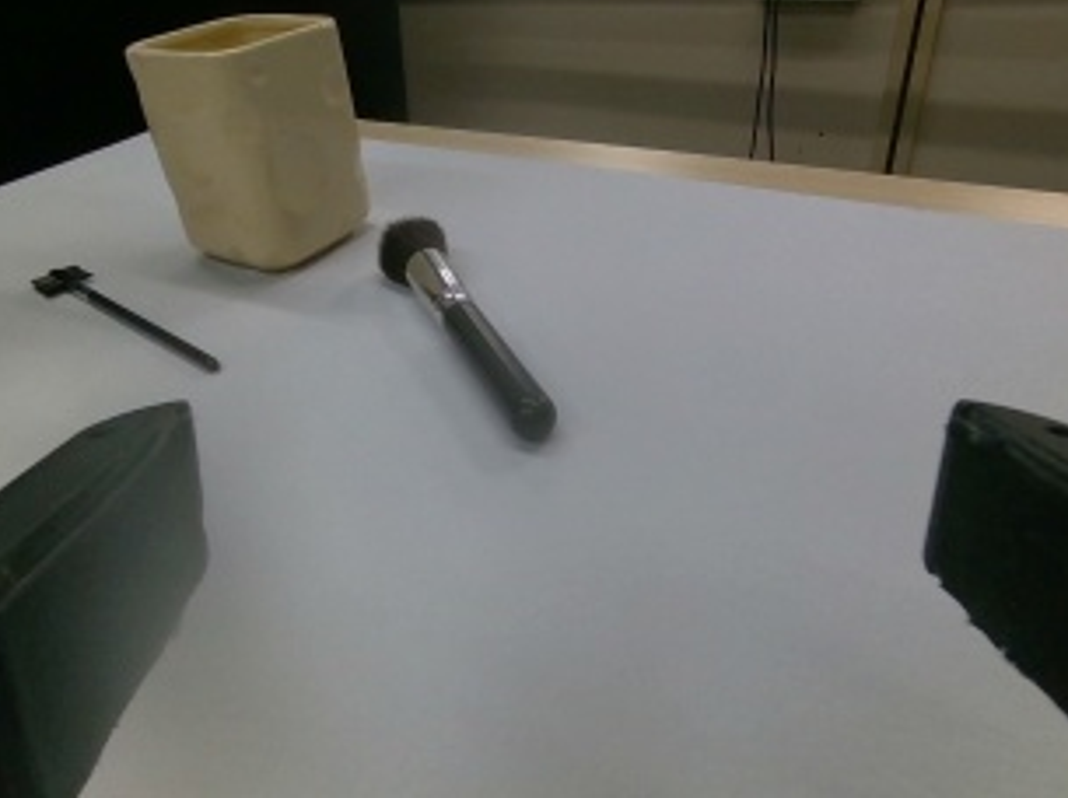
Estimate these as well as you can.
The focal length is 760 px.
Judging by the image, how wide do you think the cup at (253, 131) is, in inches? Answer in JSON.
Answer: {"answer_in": 3.8}
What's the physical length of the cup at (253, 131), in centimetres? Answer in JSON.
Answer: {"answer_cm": 13.9}
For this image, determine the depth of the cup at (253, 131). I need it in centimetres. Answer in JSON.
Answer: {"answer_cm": 34.7}
